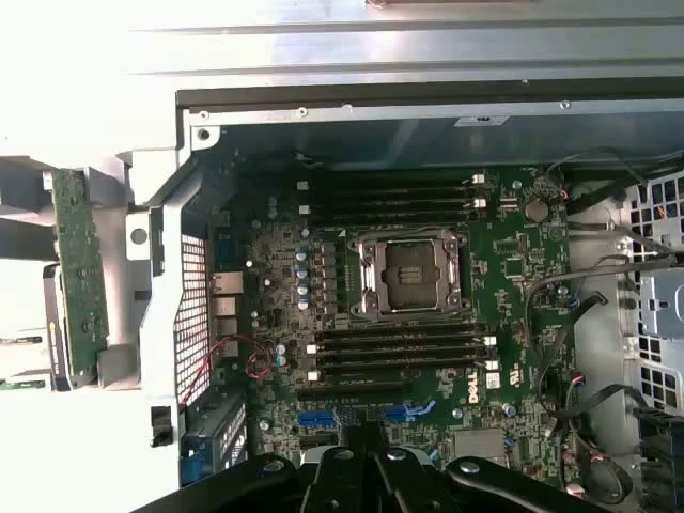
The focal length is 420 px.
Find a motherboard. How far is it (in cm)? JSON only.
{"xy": [513, 268], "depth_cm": 36.7}
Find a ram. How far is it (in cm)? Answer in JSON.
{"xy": [80, 273], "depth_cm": 31.3}
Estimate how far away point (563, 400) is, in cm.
36.2
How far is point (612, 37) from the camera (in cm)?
39.2
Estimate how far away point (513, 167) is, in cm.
37.1
